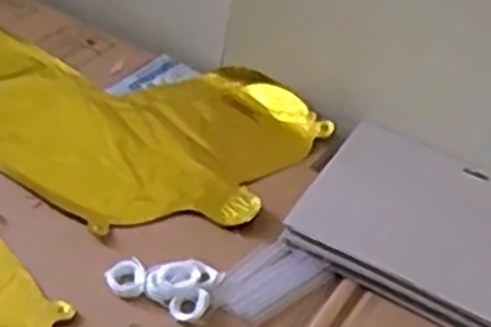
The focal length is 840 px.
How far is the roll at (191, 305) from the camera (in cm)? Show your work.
Edges: (167, 305), (210, 305)
True size ~ 2.7 cm
Size in the image = 210 - 167 = 43 px
Depth = focal length * true size / size in the image = 840 * 2.7 / 43 = 52.7 cm
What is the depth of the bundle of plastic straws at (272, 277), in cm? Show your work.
Edges: (222, 309), (311, 253)
True size ~ 7.2 cm
Size in the image = sqrt((311 - 222)**2 + (309 - 253)**2) = 105 px
Depth = focal length * true size / size in the image = 840 * 7.2 / 105 = 57.6 cm
